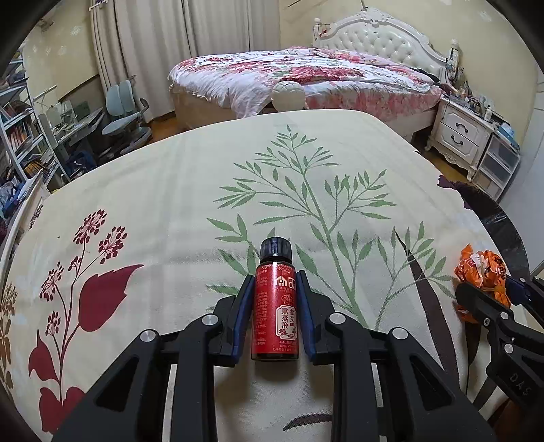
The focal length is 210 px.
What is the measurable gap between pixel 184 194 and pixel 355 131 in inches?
9.65

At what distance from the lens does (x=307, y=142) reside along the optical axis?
0.24 m

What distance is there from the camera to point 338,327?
2.72 inches

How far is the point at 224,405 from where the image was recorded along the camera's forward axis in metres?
0.08

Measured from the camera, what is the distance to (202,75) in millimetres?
830

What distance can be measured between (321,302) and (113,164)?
37.7 centimetres

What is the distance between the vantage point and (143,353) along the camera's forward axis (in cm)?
5.2

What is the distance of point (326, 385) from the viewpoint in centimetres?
8.7

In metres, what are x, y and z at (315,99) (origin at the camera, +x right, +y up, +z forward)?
(0.131, 0.400, 0.550)

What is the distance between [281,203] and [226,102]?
0.58 metres

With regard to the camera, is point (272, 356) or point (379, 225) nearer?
point (272, 356)

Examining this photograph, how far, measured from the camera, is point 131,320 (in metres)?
0.11

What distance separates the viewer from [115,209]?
189 mm

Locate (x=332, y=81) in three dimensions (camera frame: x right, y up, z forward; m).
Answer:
(0.206, 0.516, 0.579)

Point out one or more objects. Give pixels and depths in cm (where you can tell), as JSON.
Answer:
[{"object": "small red bottle", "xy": [274, 313], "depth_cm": 9.4}, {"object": "bag", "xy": [482, 268]}, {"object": "floral tablecloth", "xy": [169, 210], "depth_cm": 17.8}]

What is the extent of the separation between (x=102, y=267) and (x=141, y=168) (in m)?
0.16

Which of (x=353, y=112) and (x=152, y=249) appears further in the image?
(x=353, y=112)

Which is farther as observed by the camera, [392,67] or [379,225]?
[392,67]
